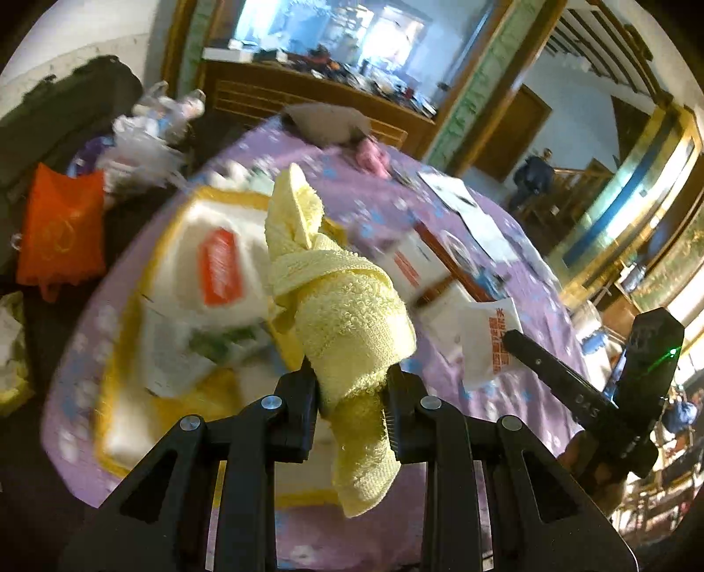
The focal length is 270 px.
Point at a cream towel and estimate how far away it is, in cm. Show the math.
Location: (346, 310)
Endpoints: (302, 347), (405, 309)
Apparent span = √((405 - 302)² + (347 - 309)²) = 110 px
Actual span ≈ 4.2 cm
Distance from the camera = focal length × actual span / apparent span = 270 × 4.2 / 110 = 10.3 cm
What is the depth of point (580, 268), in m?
1.621
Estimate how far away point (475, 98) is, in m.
1.078
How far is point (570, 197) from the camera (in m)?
2.565
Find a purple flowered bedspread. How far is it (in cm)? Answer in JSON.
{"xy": [375, 209], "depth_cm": 47.9}
